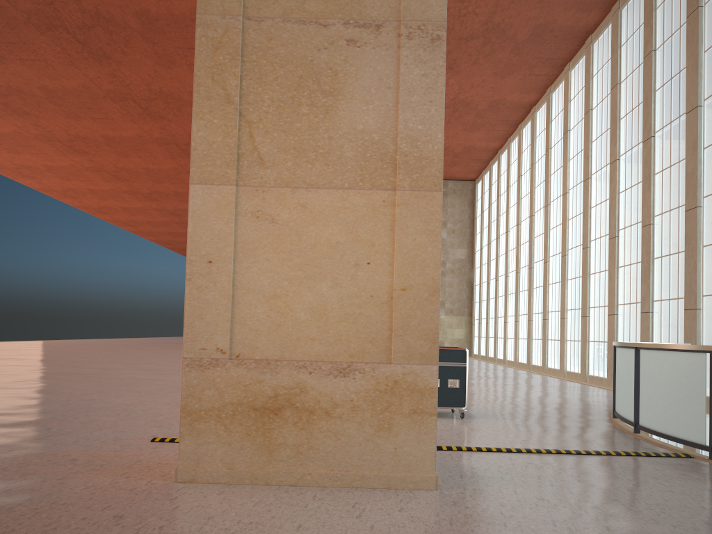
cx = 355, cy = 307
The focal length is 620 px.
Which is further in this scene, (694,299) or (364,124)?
(694,299)

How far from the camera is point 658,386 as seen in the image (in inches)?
430

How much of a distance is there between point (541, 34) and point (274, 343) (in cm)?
3005

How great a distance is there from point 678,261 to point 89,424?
20393 mm

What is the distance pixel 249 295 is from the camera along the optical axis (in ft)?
24.0

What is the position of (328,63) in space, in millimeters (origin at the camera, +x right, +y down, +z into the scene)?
(-332, -2944, 7431)

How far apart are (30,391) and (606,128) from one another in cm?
2668

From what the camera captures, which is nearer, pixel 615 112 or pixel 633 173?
pixel 633 173

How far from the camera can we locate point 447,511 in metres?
6.33

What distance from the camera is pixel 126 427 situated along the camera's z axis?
36.0ft

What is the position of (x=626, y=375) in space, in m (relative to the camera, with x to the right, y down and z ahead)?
(5.55, 1.40, 12.61)

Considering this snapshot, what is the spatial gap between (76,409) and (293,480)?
25.6ft

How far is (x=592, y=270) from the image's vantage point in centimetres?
3063

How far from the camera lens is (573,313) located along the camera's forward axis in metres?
33.1

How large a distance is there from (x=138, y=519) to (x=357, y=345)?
9.80 ft

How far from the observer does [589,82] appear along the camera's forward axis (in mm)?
31437

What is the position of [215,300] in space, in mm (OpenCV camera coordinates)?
(-1659, -87, 7286)

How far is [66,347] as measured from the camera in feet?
156

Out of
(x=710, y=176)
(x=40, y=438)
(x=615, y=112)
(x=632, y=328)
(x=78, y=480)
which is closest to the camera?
(x=78, y=480)

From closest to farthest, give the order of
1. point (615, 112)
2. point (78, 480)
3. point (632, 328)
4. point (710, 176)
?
point (78, 480), point (710, 176), point (632, 328), point (615, 112)

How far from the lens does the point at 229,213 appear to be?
7.33 meters

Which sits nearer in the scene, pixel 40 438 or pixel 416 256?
pixel 416 256

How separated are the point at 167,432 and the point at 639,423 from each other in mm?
8774
